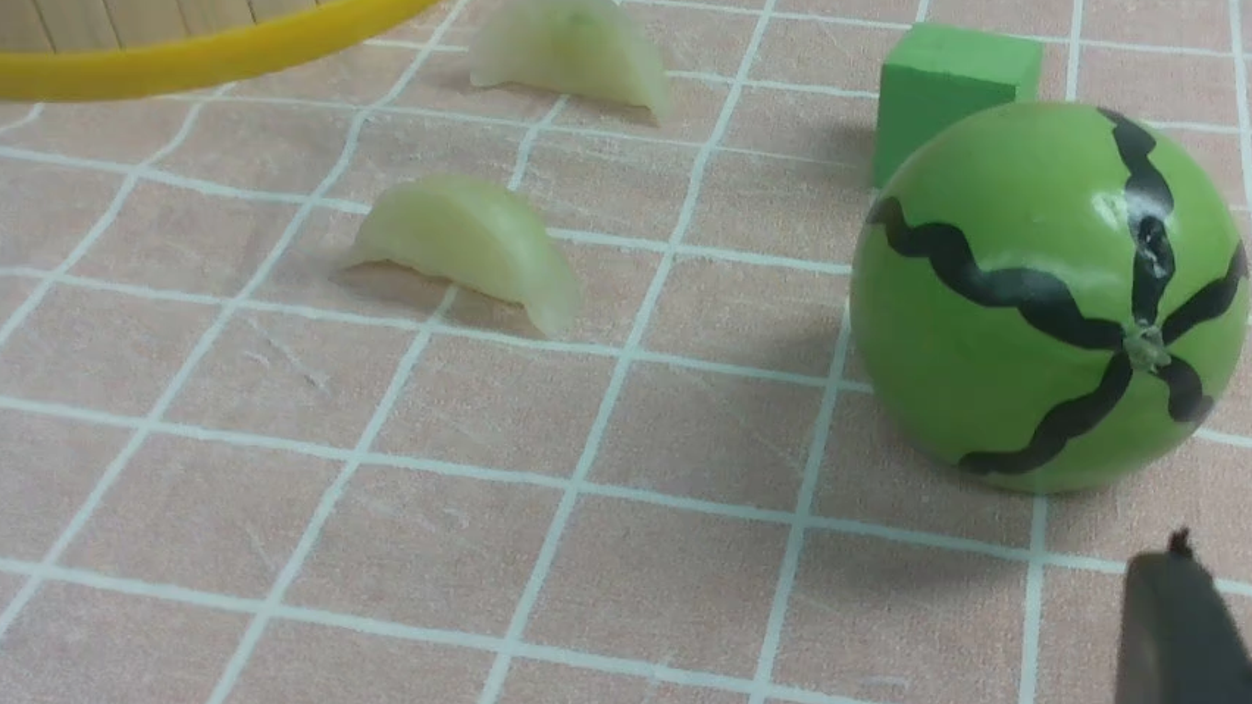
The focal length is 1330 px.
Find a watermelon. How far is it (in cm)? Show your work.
Position in the image: (1052, 287)
Opposite edges: (851, 297), (1249, 297)
Apparent size = 1249 − 851 = 398 px
True size ≈ 7.6 cm
Depth = focal length × true size ÷ apparent size = 1330 × 7.6 ÷ 398 = 25.4 cm
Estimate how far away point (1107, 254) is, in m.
0.238
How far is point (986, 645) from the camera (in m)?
0.256
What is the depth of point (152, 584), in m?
0.266
